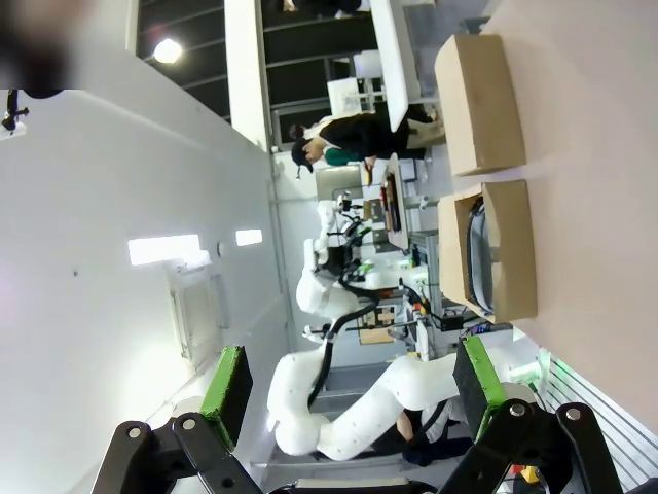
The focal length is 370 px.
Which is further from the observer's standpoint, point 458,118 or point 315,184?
point 315,184

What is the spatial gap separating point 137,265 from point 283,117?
4521mm

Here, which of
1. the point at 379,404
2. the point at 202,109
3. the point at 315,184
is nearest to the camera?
the point at 379,404

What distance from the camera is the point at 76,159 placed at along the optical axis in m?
1.710

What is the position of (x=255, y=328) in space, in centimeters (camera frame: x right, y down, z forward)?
(-89.1, 90.0, 446.7)

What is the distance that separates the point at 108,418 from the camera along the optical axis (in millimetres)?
1754

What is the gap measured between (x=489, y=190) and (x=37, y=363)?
187.5 centimetres

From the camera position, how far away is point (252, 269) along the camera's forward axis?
4.658 metres

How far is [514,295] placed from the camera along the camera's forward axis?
587 mm

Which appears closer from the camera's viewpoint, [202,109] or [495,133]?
[495,133]

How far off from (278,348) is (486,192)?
5037 mm

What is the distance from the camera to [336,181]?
18.727 feet

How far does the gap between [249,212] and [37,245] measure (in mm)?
3412

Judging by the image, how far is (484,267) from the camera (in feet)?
2.049

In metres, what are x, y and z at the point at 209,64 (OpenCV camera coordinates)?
(-2.006, -3.195, 5.548)

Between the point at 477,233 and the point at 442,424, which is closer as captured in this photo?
the point at 477,233

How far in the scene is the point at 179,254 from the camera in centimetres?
287.2

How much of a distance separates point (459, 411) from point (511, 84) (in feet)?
8.415

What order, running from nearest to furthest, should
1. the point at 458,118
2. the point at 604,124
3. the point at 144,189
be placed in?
the point at 604,124, the point at 458,118, the point at 144,189

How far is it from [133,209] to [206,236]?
1164 mm

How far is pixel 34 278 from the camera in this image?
4.515 feet

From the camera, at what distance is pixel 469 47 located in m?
0.544

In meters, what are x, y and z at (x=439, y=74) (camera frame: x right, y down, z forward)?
(0.225, -0.366, 0.683)
